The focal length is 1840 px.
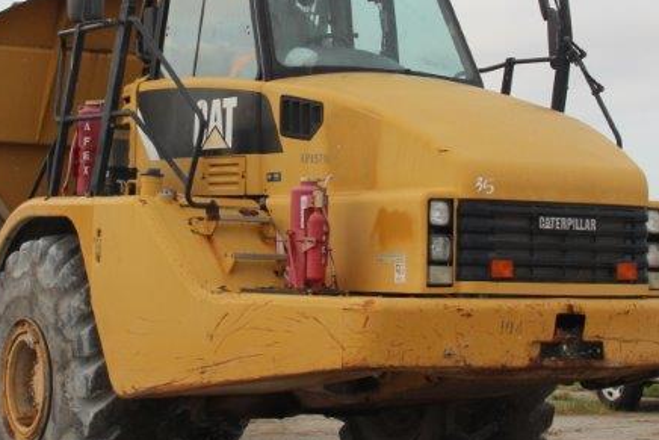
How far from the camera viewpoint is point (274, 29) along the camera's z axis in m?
9.67

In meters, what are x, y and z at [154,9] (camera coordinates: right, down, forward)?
(-0.99, -1.19, 10.39)

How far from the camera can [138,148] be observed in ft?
33.4

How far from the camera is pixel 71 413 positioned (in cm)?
959

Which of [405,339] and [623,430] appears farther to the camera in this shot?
[623,430]

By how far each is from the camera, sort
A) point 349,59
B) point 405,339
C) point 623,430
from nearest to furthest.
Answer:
point 405,339
point 349,59
point 623,430

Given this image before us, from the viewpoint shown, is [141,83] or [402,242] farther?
[141,83]

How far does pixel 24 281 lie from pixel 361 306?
8.76ft

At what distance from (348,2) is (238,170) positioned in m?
1.26

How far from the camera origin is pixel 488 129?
9.03 meters

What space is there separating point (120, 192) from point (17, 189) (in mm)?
2530

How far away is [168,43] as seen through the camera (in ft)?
33.7

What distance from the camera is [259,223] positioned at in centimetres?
922

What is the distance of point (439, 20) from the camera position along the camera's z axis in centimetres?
1049

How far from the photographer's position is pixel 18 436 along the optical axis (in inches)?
402

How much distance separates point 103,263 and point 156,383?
0.81 metres

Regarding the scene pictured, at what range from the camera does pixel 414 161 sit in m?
8.73

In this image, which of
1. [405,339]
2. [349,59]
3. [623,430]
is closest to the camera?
[405,339]

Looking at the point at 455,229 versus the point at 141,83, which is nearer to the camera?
the point at 455,229

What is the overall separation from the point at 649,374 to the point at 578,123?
1395 millimetres

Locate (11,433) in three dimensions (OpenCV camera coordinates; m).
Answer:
(-1.77, 1.19, 10.28)

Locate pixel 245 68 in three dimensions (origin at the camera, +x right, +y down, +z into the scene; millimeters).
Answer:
(-444, -799, 9687)

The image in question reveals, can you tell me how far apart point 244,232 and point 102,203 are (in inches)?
34.4
